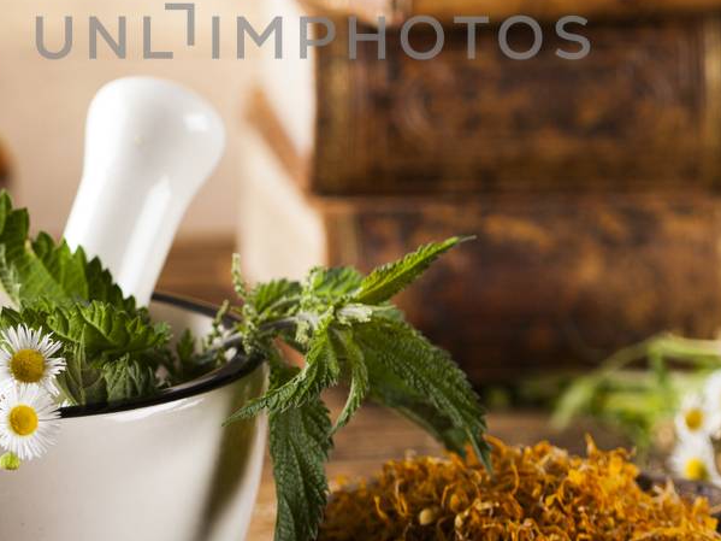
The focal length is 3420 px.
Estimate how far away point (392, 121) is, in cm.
107.9
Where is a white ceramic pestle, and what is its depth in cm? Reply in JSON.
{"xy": [141, 175], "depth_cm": 86.9}
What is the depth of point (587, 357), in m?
1.095
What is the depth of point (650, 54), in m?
1.082
